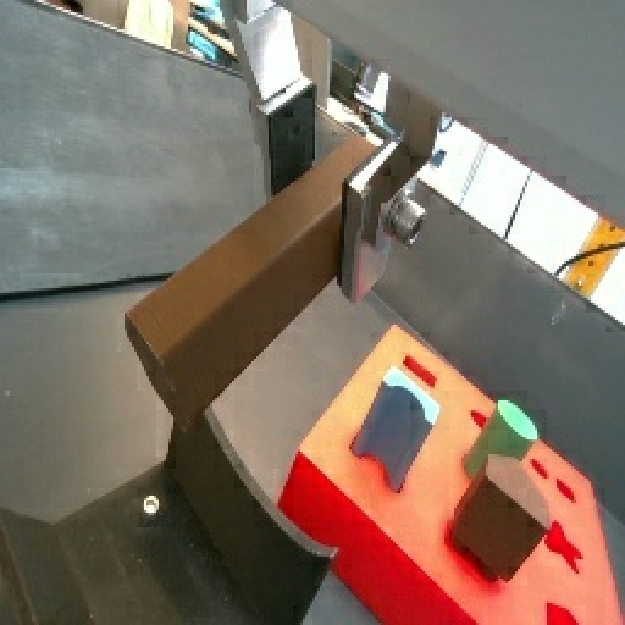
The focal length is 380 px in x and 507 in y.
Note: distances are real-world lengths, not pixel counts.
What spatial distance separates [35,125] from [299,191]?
0.330 metres

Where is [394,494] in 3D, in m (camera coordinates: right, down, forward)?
(0.061, 0.094, 0.261)

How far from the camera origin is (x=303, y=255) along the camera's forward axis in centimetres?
12.2

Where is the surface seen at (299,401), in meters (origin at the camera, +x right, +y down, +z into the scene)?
(-0.006, 0.065, 0.368)

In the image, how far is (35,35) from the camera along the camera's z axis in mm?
347

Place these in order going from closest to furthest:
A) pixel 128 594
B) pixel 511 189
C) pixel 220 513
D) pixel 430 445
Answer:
1. pixel 128 594
2. pixel 220 513
3. pixel 430 445
4. pixel 511 189

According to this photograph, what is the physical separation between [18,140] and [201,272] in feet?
1.051

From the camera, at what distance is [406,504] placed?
10.25 inches

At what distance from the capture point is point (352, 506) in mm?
244

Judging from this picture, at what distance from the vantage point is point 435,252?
0.574m

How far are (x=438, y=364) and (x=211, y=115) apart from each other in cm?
36.4

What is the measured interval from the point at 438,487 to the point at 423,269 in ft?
1.126

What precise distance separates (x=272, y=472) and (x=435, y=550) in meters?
0.125

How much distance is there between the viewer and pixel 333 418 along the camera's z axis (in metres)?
0.289

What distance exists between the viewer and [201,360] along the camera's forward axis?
10.8 centimetres

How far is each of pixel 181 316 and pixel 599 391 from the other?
0.532m

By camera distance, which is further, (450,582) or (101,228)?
(101,228)

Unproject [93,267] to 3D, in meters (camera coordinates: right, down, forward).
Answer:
(-0.198, -0.032, 0.355)

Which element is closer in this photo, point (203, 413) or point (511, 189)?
point (203, 413)

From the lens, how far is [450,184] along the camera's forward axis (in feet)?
8.137

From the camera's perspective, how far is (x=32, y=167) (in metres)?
0.329

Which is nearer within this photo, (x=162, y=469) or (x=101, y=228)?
(x=162, y=469)

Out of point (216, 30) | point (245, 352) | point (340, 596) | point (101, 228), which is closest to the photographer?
point (245, 352)
